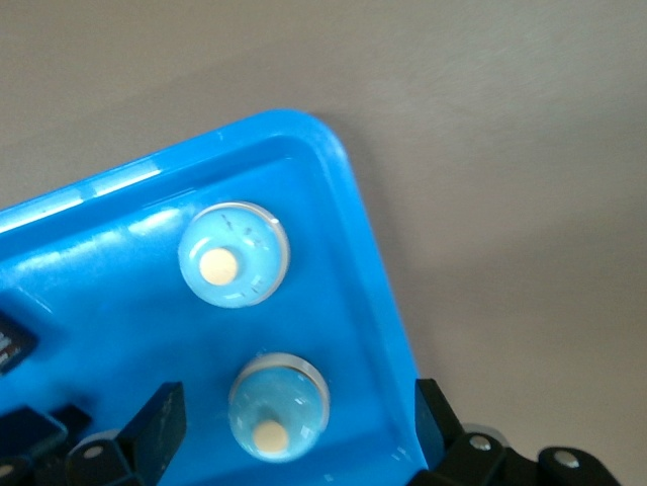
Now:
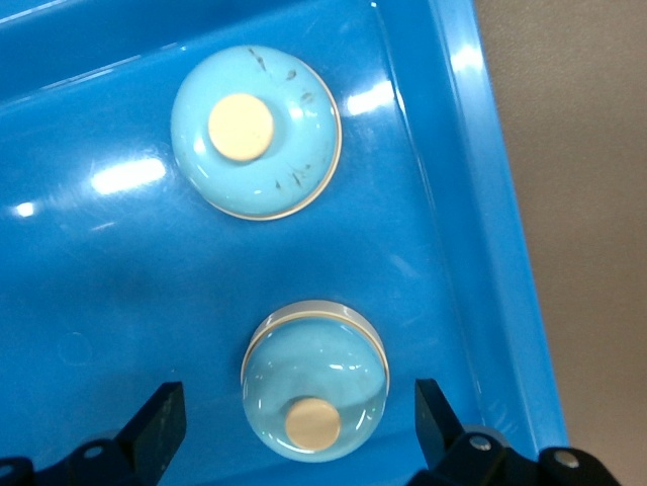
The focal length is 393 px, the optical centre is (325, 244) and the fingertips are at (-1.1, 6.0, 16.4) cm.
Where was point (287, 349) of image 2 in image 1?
[256, 388]
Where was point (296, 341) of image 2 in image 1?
[262, 383]
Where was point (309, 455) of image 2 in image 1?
[269, 457]
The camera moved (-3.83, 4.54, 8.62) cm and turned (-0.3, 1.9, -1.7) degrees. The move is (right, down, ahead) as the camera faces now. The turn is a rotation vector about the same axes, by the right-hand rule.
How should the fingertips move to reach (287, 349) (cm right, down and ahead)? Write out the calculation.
Same point in image 1: (256, 388)
Lens distortion: small
With the camera's turn undone = (256, 388) rotated by (0.3, -1.9, 1.7) degrees = (238, 384)
Parallax in x = 238 − 287 = -49 px
Pixels from centre = 238 − 325 = -87 px
Depth = (focal length × move right − pixels from centre × move ahead) ÷ parallax = (393 × (-3.83) − (-87) × 8.62) ÷ (-49) = (-1505.19 − (-749.94)) ÷ (-49) = -755.25 ÷ (-49) = 15.4 cm
Right of the camera = (x − centre x) × depth ÷ focal length = (287 − 325) × 15.4 ÷ 393 = -1.5 cm
Down from the camera = (y − centre y) × depth ÷ focal length = (349 − 244) × 15.4 ÷ 393 = 4.1 cm
Offset = (right, down, depth) − fingertips = (-1.5, 4.1, 15.4) − (-1.1, 6.0, 16.4) = (-0.4, -1.9, -1.0) cm
Between the fingers? no
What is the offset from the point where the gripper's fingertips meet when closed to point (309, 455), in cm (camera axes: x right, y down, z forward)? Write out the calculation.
Same point in image 1: (269, 457)
Lens distortion: small
With the camera's turn undone = (269, 457) rotated by (0.3, -1.9, 1.7) degrees = (250, 454)
Parallax in x = 250 − 309 = -59 px
Pixels from centre = 250 − 325 = -75 px
Depth = (focal length × move right − pixels from centre × move ahead) ÷ parallax = (393 × (-3.83) − (-75) × 8.62) ÷ (-59) = (-1505.19 − (-646.5)) ÷ (-59) = -858.69 ÷ (-59) = 14.6 cm
Right of the camera = (x − centre x) × depth ÷ focal length = (309 − 325) × 14.6 ÷ 393 = -0.6 cm
Down from the camera = (y − centre y) × depth ÷ focal length = (455 − 244) × 14.6 ÷ 393 = 7.8 cm
Offset = (right, down, depth) − fingertips = (-0.6, 7.8, 14.6) − (-1.1, 6.0, 16.4) = (0.5, 1.8, -1.8) cm
Between the fingers? maybe
